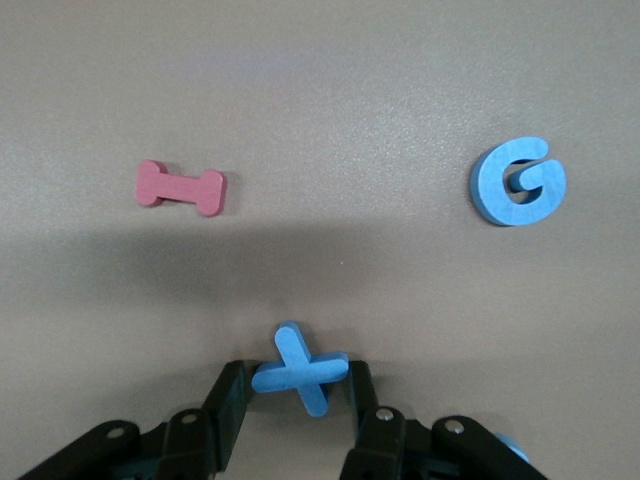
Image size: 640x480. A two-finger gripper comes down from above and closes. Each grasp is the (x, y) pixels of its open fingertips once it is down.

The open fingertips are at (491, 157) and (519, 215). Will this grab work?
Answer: No

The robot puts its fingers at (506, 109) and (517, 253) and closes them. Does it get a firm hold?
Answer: Yes

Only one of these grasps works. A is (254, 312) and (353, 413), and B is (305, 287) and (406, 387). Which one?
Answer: A

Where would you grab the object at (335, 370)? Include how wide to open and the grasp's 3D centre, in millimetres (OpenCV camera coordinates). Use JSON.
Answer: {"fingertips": [[241, 335], [362, 396]], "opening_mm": 54, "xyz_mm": [-8, 49, 152]}

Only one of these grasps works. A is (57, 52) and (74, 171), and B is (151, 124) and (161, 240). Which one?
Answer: B

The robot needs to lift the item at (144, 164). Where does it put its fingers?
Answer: [[176, 237], [194, 135]]

